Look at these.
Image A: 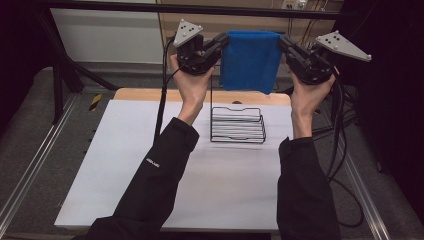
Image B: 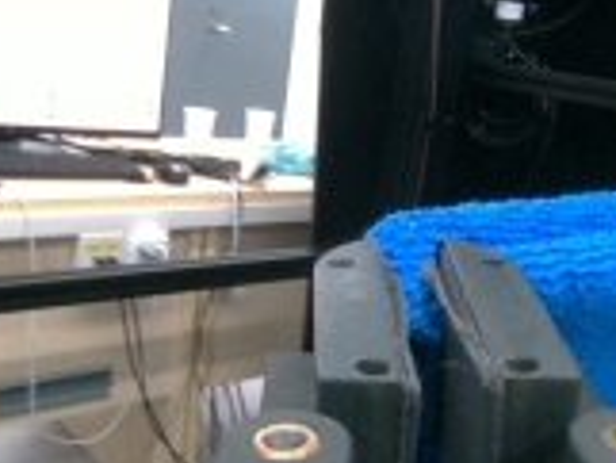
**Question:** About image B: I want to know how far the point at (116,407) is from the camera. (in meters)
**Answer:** I'd estimate 1.60 m.

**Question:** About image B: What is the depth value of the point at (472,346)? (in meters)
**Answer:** Estimated at 0.08 m.

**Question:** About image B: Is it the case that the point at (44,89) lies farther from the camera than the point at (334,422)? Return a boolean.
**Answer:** True

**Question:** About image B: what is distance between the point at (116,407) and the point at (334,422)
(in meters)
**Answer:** Around 1.61 m, point to point.

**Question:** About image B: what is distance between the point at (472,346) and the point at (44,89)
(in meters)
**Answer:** Best guess: 1.70 m.

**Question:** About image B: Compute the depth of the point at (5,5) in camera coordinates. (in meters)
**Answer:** About 1.59 m.

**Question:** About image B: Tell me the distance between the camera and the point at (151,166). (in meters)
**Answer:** Close to 1.68 m.

